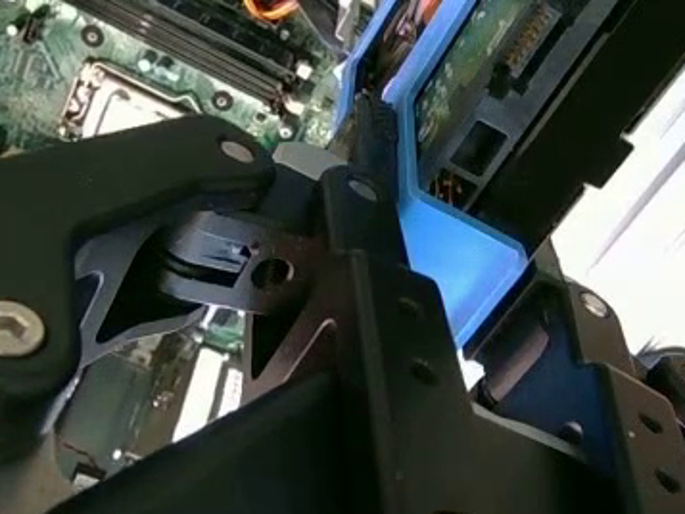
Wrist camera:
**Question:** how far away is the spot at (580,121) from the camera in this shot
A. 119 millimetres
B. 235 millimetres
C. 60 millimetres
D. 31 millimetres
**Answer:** A. 119 millimetres

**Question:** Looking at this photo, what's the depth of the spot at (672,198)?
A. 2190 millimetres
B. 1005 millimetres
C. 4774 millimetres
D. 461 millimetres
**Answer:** D. 461 millimetres

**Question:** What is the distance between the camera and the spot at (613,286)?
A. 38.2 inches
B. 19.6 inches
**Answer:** B. 19.6 inches

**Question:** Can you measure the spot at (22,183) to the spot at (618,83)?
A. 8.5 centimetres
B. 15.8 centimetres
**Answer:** A. 8.5 centimetres

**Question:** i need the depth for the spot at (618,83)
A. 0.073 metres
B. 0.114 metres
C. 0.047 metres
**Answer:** B. 0.114 metres

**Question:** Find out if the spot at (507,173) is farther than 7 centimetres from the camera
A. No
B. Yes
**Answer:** B. Yes

